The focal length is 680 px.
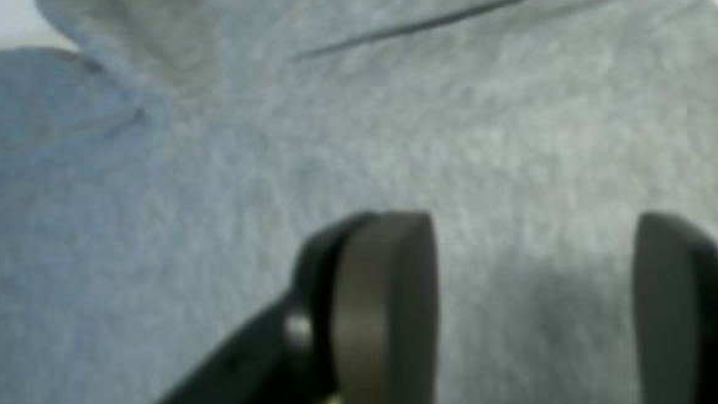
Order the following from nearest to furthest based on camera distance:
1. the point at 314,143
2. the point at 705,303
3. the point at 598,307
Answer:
1. the point at 705,303
2. the point at 598,307
3. the point at 314,143

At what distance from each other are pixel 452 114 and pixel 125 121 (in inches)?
6.14

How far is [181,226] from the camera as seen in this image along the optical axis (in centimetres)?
30.4

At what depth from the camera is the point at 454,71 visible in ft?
0.795

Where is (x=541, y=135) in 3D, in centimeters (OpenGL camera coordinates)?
(6.0, 2.2, -22.0)

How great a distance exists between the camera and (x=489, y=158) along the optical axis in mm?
229

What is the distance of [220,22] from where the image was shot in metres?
0.304

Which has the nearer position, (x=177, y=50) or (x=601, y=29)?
(x=601, y=29)

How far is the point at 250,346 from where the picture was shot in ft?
0.297

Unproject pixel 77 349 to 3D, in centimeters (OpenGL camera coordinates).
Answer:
(-11.7, -6.5, -32.3)

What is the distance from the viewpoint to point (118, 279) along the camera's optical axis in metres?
0.319

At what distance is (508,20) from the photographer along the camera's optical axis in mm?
232

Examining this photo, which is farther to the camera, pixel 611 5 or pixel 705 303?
pixel 611 5

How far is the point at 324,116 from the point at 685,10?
134mm

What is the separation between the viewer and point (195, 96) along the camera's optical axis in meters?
0.308

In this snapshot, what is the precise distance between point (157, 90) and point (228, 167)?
0.049m

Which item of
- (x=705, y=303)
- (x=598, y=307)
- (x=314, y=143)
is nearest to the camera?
(x=705, y=303)

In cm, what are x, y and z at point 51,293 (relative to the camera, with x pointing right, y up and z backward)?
(-13.2, -4.3, -33.9)

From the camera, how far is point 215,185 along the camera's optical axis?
11.68 inches

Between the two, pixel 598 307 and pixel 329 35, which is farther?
pixel 329 35

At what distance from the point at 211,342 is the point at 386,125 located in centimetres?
11.0

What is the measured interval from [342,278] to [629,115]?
14.9 cm
